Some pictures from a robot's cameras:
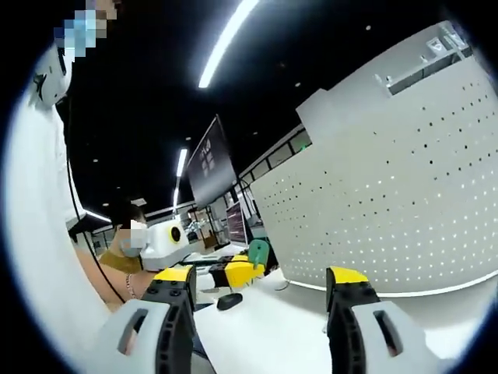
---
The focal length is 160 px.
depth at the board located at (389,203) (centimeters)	21.5
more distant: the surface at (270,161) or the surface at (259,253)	surface at (270,161)
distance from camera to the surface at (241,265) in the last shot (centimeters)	18.7
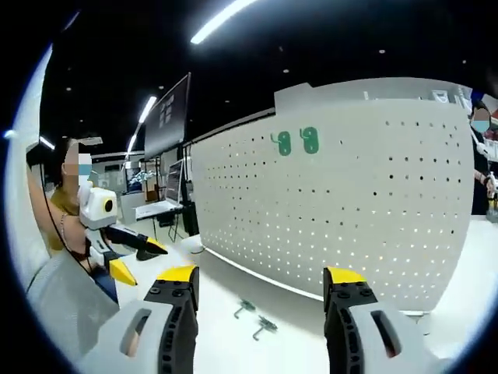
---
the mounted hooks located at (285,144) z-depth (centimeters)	28.8
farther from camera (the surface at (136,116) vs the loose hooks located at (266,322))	surface at (136,116)
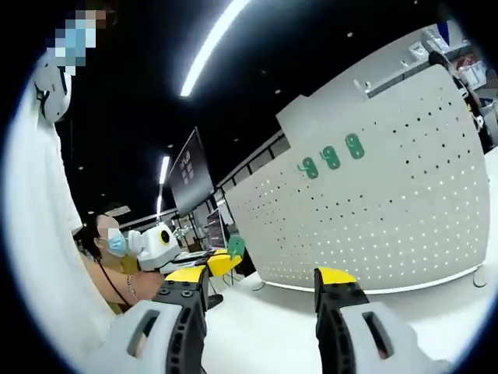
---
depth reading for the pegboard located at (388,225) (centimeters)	21.8
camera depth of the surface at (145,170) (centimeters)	300.8
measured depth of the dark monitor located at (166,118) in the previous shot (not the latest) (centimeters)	71.3
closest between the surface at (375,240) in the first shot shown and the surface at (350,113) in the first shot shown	surface at (375,240) in the first shot shown
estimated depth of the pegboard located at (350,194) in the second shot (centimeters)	22.5
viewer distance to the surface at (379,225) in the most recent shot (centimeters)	23.2
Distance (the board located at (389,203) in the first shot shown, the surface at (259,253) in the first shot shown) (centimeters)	23.0
